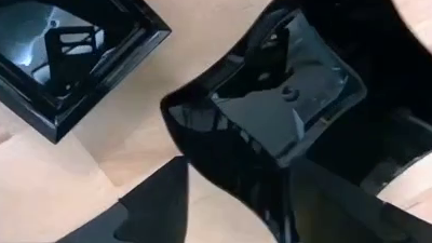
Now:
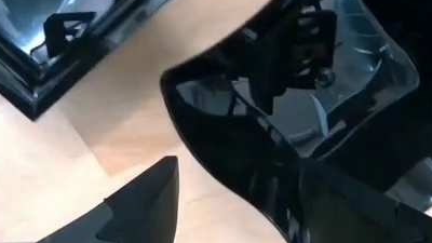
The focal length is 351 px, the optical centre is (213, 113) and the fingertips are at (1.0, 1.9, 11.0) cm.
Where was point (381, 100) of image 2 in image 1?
[339, 109]
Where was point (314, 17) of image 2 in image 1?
[278, 46]
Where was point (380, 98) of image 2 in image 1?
[337, 107]
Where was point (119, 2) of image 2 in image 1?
[120, 44]
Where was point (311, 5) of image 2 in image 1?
[273, 39]
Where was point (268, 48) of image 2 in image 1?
[244, 72]
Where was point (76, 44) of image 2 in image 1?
[87, 78]
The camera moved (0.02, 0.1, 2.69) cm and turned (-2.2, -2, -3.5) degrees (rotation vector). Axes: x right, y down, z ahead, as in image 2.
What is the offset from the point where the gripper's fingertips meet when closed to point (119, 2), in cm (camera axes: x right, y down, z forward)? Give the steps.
Match in image 1: (120, 44)
Lens distortion: small
Corrected for the turn = (120, 44) rotated by (2.2, 2, 3.5) degrees = (137, 25)
Parallax in y = 25 - 2 = 23 px
Pixels from centre = 25 - 113 = -88 px
Depth = (focal length * move down - pixels from centre * move ahead) / parallax = (351 * 0.1 - (-88) * 2.69) / 23 = (35.1 - (-236.72)) / 23 = 271.82 / 23 = 11.8 cm
Right of the camera = (x - centre x) * depth / focal length = (119 - 213) * 11.8 / 351 = -3.2 cm
Down from the camera = (y - centre y) * depth / focal length = (2 - 113) * 11.8 / 351 = -3.7 cm
From the fingertips = (right, down, depth) - fingertips = (-3.2, -3.7, 11.8) - (1.0, 1.9, 11.0) = (-4.2, -5.6, 0.8) cm
Between the fingers? no
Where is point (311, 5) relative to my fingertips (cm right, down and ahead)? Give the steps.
Match in image 1: (273, 39)
Lens distortion: small
Corrected for the turn = (273, 39) rotated by (2.2, 2, 3.5) degrees = (291, 29)
Parallax in y = 29 - 5 = 24 px
Pixels from centre = 29 - 113 = -84 px
Depth = (focal length * move down - pixels from centre * move ahead) / parallax = (351 * 0.1 - (-84) * 2.69) / 24 = (35.1 - (-225.96)) / 24 = 261.06 / 24 = 10.9 cm
Right of the camera = (x - centre x) * depth / focal length = (311 - 213) * 10.9 / 351 = 3.0 cm
Down from the camera = (y - centre y) * depth / focal length = (5 - 113) * 10.9 / 351 = -3.4 cm
From the fingertips = (right, down, depth) - fingertips = (3.0, -3.4, 10.9) - (1.0, 1.9, 11.0) = (2.0, -5.3, -0.1) cm
Between the fingers? no
